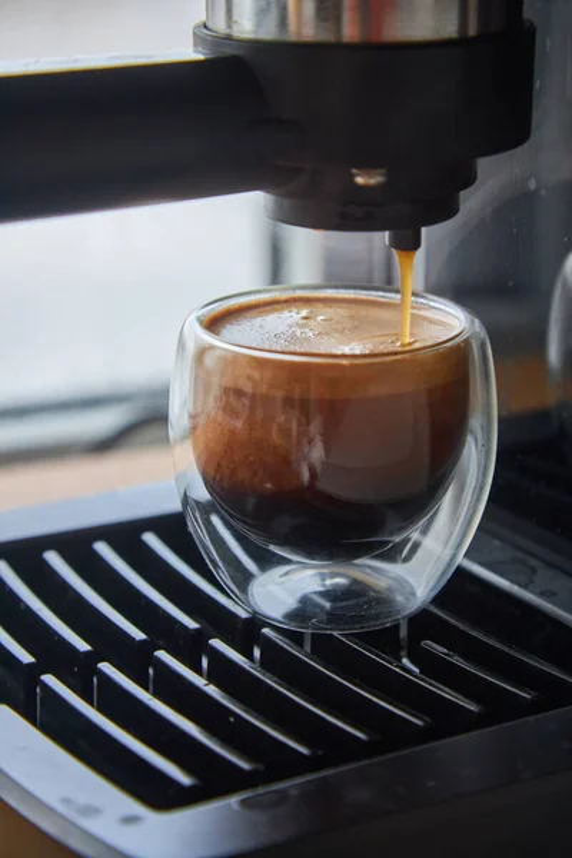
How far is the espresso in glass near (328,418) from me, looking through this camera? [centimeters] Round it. The z-distance from the camera to the espresso in glass near (328,418) is 53 centimeters.
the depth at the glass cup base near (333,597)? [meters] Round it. The glass cup base near (333,597) is at a depth of 0.58 meters.
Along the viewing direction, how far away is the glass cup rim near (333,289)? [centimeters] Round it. Measured from the camera, the glass cup rim near (333,289) is 59 centimeters away.
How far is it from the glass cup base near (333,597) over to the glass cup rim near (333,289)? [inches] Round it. The actual distance between the glass cup base near (333,597) and the glass cup rim near (333,289) is close to 3 inches.
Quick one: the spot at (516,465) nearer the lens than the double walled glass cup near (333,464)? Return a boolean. False
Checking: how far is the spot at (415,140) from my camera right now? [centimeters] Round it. From the viewpoint of this photo, the spot at (415,140) is 49 centimeters away.
